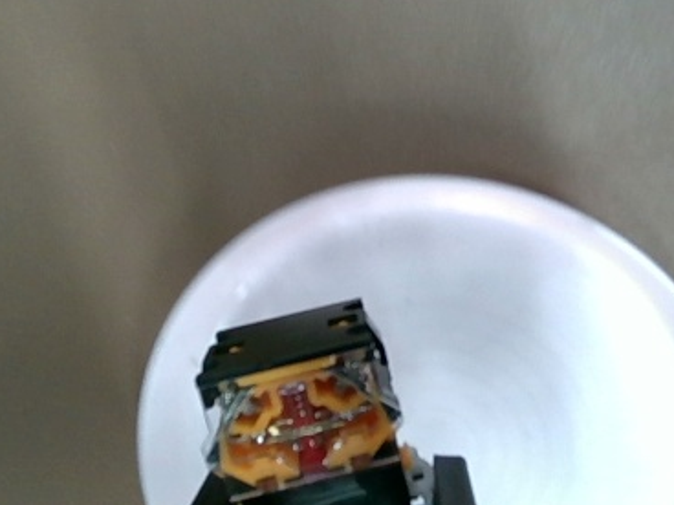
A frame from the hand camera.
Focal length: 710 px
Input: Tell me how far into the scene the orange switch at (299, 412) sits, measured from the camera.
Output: Maybe 13.0 cm.
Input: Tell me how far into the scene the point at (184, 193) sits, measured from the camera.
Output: Maybe 22.7 cm.
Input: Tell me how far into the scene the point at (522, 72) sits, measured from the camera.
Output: Maybe 19.8 cm.
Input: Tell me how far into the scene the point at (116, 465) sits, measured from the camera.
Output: Maybe 25.6 cm.
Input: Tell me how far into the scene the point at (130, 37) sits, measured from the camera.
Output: Maybe 22.0 cm.
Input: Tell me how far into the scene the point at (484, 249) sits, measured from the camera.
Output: Maybe 20.3 cm.
